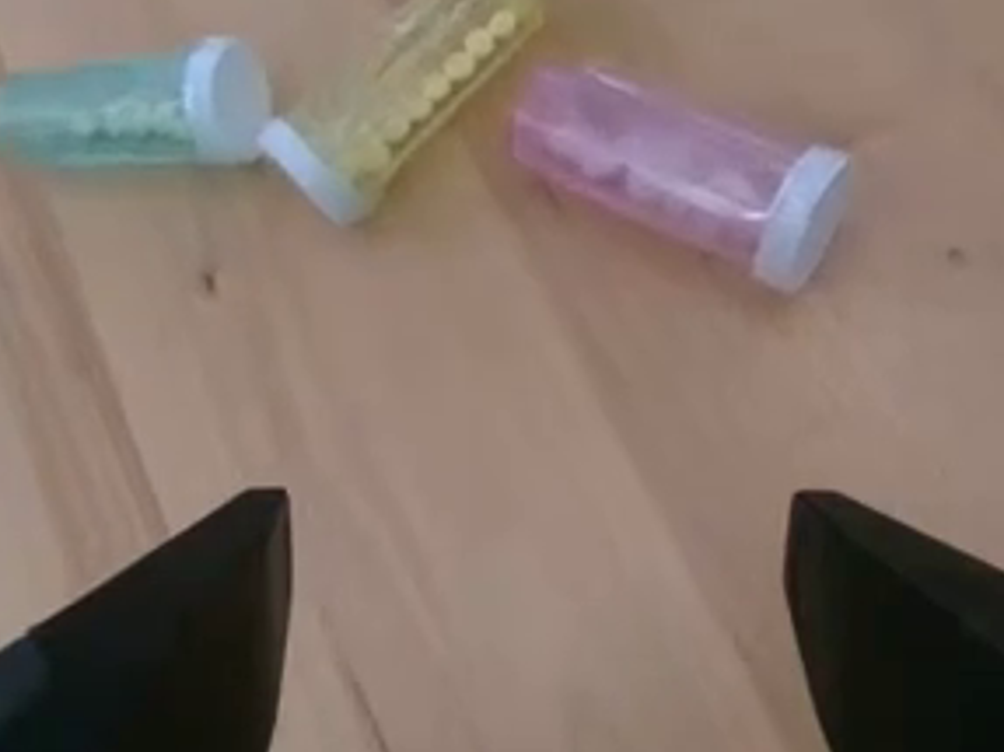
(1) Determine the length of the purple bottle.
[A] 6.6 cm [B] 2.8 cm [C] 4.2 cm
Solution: [A] 6.6 cm
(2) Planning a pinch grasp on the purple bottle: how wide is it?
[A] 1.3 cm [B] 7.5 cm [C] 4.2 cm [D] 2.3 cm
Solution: [D] 2.3 cm
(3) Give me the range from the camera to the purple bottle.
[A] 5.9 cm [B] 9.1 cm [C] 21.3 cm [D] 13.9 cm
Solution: [C] 21.3 cm
